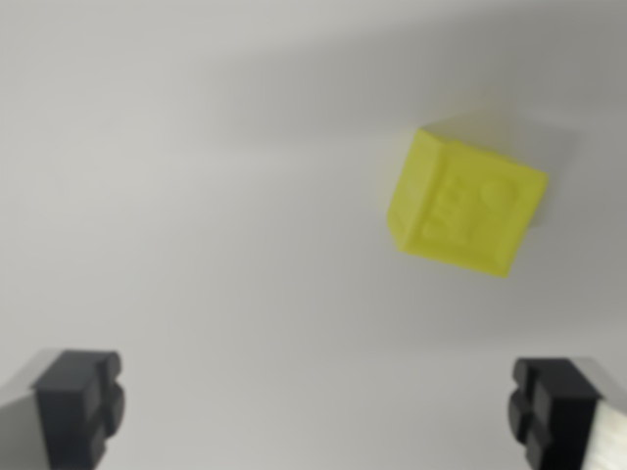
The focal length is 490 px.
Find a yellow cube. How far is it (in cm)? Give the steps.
Location: (464, 201)
Edge pixels: (398, 184), (525, 228)
Apparent span = √((525 - 398)² + (228 - 184)²) = 134 px
Real span ≈ 6.8 cm
Depth = focal length · real span / apparent span = 490 · 6.8 / 134 = 24.9 cm
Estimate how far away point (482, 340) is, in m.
0.312
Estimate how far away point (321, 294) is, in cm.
30.1
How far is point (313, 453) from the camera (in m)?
0.339
